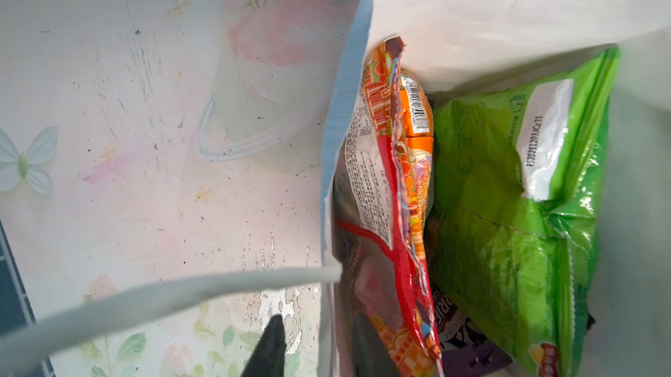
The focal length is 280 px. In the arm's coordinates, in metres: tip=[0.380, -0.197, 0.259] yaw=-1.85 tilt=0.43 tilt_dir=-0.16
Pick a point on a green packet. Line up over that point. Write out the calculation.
Green packet: at (521, 142)
Spot straight below the gripper: (320, 296)
Error right in the image: about 0.102 m
Error up in the image: about 0.056 m
Image right, in the arm's axes = (cos(yaw), sin(yaw)) = (cos(-1.85), sin(-1.85)) = (-0.276, -0.961)
Image up, in the arm's axes = (-sin(yaw), cos(yaw)) = (0.961, -0.276)
Move = error right * image right + error up * image up = 0.102 * (-0.276, -0.961) + 0.056 * (0.961, -0.276) = (0.026, -0.113) m
Goal = tip + move = (0.380, -0.197) + (0.026, -0.113) = (0.406, -0.310) m
Distance to move = sqrt(0.026^2 + (-0.113)^2) = 0.116 m
Already lined up (within 0.02 m)? 0.116 >= 0.02, so no
